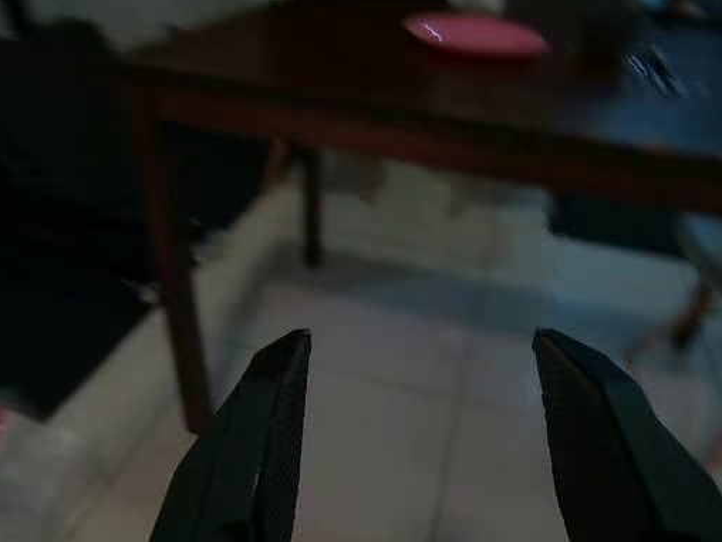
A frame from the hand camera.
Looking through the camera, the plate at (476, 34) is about 0.902 m away.
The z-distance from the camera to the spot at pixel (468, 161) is 0.637 m.
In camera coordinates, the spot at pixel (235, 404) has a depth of 0.084 m.
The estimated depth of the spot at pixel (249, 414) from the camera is 0.080 m.
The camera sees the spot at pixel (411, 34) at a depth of 0.898 m.
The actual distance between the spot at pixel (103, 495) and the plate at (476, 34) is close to 0.934 m.
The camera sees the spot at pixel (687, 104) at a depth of 0.691 m.
